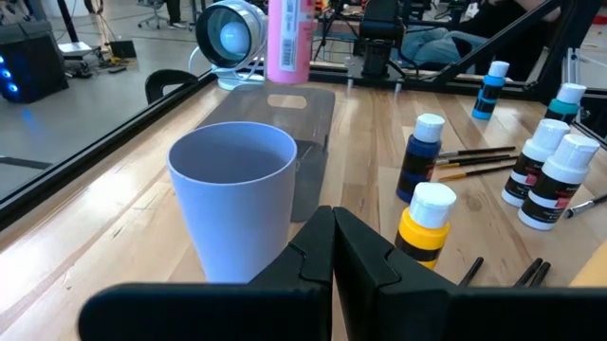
Input: Which side edge of the image does the pink bottle at <289, 15> manage to be nearer to than the yellow-orange bottle at <424, 226>, left or right?
Output: left
Input: Which of the pink bottle at <289, 15> or the yellow-orange bottle at <424, 226> would a wiper moving downward from the image's top border reach sooner?
Output: the pink bottle
Input: Which one, the yellow-orange bottle at <424, 226> or the pink bottle at <289, 15>, is not the leftmost of the two?
Output: the yellow-orange bottle
